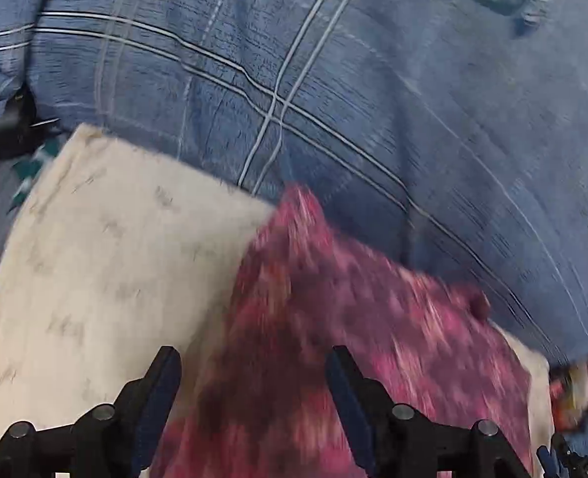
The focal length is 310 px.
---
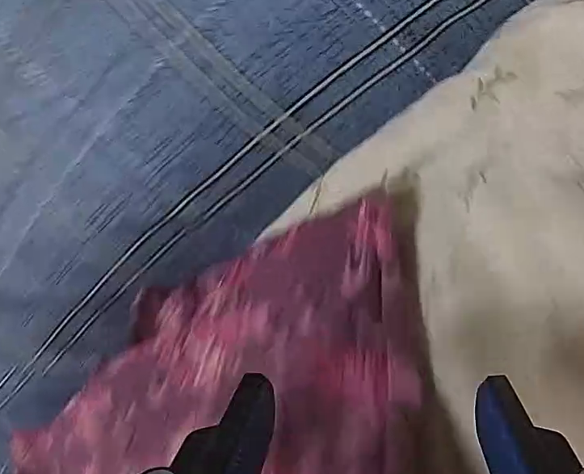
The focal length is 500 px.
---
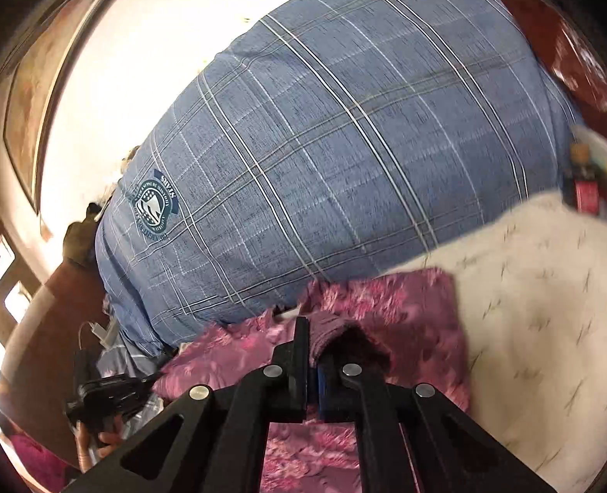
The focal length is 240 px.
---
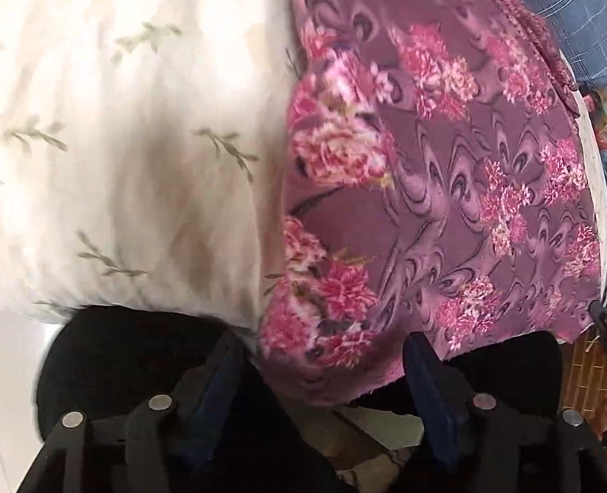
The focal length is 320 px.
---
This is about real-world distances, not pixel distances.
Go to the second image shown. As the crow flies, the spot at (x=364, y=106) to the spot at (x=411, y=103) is 2.6cm.
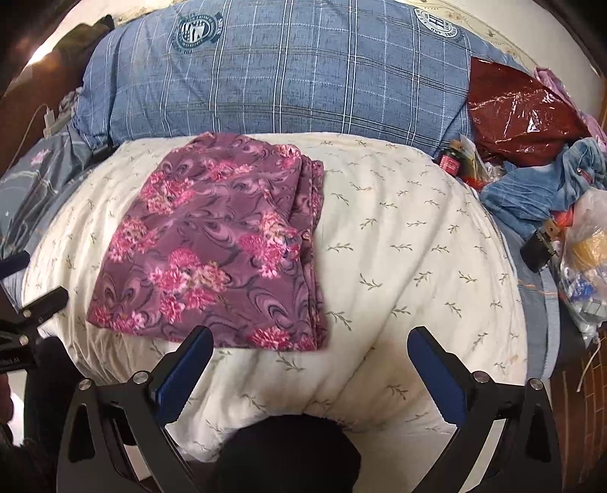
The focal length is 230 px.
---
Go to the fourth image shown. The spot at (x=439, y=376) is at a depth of 8.1cm.
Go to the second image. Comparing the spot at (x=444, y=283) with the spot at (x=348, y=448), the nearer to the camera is the spot at (x=348, y=448).
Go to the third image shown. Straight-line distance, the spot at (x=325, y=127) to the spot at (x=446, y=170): 15.1cm.
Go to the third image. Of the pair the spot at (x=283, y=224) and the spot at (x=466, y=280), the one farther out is the spot at (x=283, y=224).
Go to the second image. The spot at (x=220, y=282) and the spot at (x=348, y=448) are 17.4cm apart.
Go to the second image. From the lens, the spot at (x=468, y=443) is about 14.7cm away.
